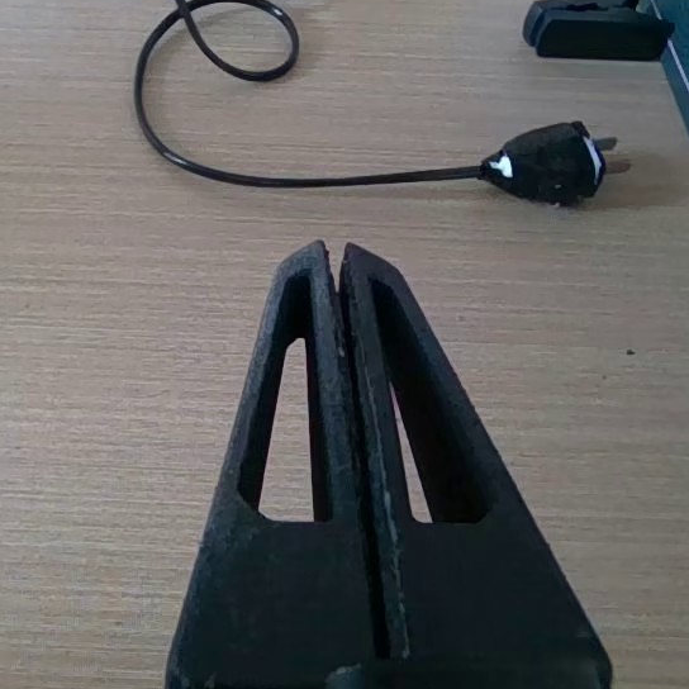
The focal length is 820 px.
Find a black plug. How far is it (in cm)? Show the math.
Location: (547, 167)
Opposite edges: (534, 130), (572, 205)
Size in pixels = sqrt((572 - 534)**2 + (205 - 130)**2) = 84 px
Actual size ~ 3.6 cm
Depth = focal length * actual size / size in pixels = 820 * 3.6 / 84 = 35.1 cm
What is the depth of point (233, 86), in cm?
38.9
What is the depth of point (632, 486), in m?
0.28
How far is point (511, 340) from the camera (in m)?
0.31
